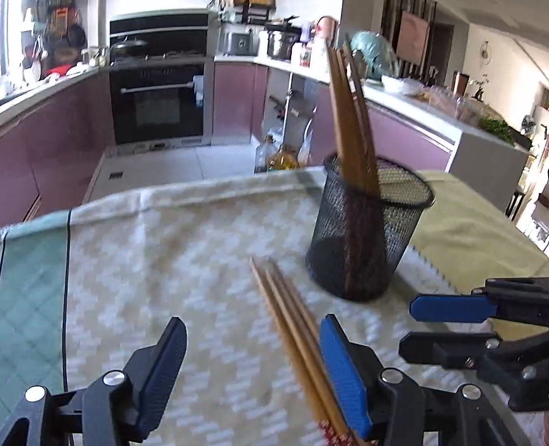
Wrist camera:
<question>I'm checking: point (467,101) further than 34 cm from the camera?
A) No B) Yes</question>
<answer>B)</answer>
<question>Between point (442,302) and point (123,223), which is nearer the lens?
A) point (442,302) B) point (123,223)</question>
<answer>A)</answer>
<question>Which is farther away in this picture, point (176,218) or point (237,154)?
A) point (237,154) B) point (176,218)</question>
<answer>A)</answer>
<question>the depth at point (430,53)?
A) 177.8 cm B) 101.2 cm C) 312.4 cm</question>
<answer>C)</answer>
